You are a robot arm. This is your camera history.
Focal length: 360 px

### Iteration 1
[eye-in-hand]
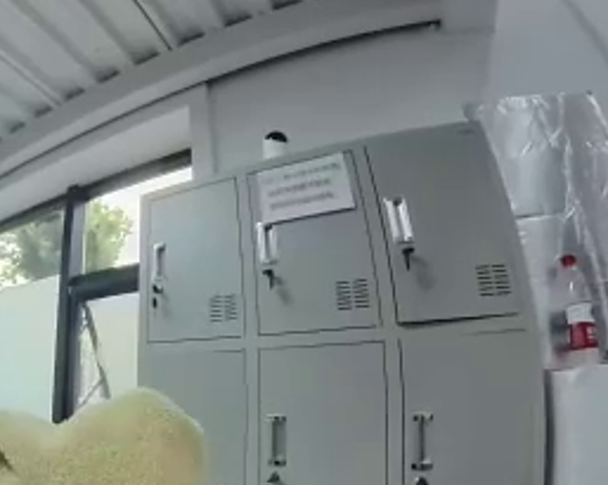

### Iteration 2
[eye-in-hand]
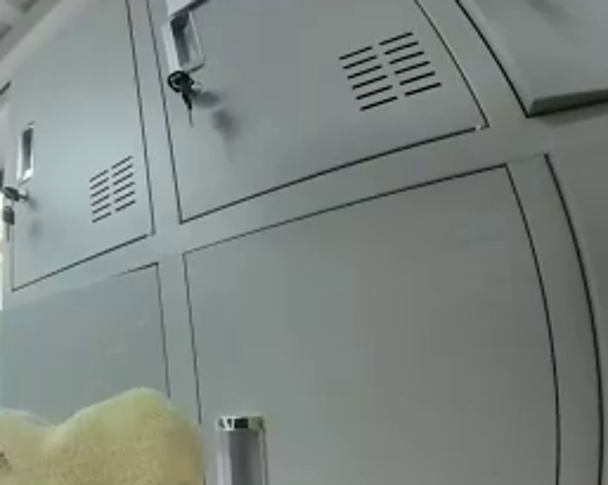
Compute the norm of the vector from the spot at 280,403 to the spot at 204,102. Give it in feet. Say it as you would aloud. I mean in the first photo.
five feet

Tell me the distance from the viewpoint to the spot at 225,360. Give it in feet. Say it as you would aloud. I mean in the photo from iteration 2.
one foot

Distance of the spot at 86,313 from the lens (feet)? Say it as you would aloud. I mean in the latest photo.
one foot

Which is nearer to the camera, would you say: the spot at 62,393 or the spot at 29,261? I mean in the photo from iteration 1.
the spot at 62,393

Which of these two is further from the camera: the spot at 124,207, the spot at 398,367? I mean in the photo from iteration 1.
the spot at 124,207

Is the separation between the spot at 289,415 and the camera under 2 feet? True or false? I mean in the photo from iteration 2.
true

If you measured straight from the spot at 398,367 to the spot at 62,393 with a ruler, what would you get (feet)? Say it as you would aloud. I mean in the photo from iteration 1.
six feet

